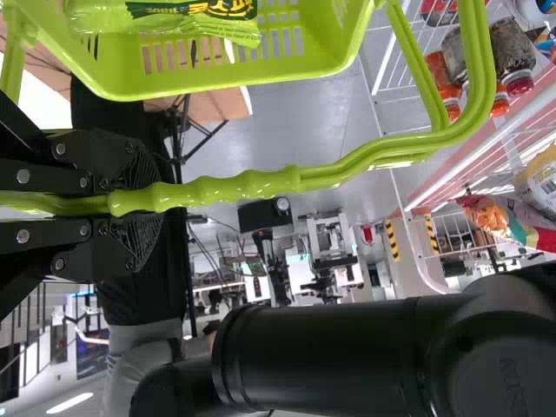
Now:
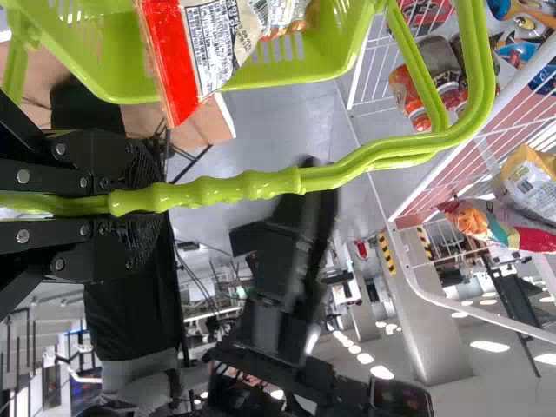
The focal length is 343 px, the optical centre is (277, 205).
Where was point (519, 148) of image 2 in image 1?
[547, 148]
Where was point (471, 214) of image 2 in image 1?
[492, 210]
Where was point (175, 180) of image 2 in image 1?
[190, 154]
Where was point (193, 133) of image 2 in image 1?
[209, 106]
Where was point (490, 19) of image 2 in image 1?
[535, 11]
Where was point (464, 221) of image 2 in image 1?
[484, 217]
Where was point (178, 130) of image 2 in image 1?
[195, 103]
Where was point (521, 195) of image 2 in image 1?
[544, 195]
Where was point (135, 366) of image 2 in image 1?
[140, 332]
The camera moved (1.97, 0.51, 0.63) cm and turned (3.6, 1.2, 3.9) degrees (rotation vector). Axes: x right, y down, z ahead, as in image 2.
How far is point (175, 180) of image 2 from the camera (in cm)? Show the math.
Same point in image 1: (190, 154)
Lens distortion: small
With the camera's turn undone = (190, 154) rotated by (-3.6, -1.2, -3.9) degrees = (180, 182)
Parallax in x = 180 - 175 = 5 px, too small to triangulate
Depth by eye ≈ 151.6 cm
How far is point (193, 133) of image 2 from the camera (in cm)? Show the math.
Same point in image 1: (209, 106)
Lens distortion: small
With the camera's turn undone = (209, 106) rotated by (-3.6, -1.2, -3.9) degrees = (197, 134)
Parallax in x = 197 - 193 = 4 px, too small to triangulate
Depth by eye ≈ 165.7 cm
